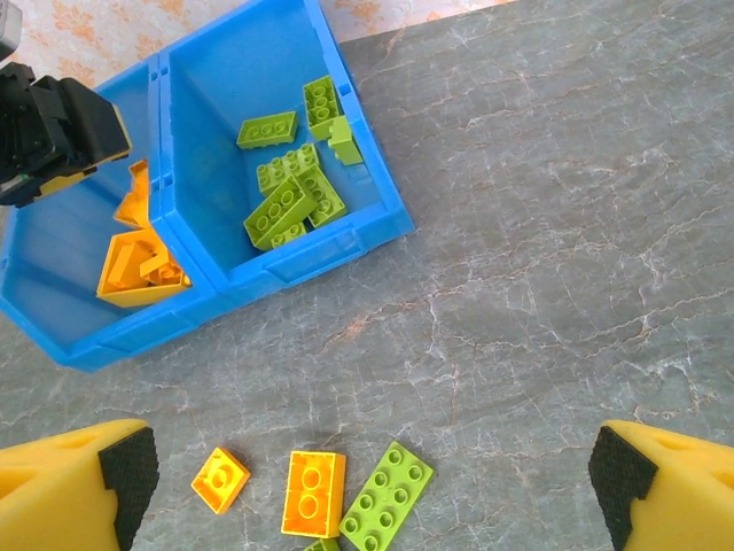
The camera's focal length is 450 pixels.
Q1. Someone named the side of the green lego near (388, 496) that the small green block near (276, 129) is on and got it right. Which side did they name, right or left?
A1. Left

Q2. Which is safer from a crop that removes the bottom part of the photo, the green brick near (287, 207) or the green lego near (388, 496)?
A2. The green brick

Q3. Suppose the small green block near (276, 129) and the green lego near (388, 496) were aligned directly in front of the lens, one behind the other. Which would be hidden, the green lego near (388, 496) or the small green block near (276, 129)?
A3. The small green block

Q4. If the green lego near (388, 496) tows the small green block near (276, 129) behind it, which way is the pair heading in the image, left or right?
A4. Right

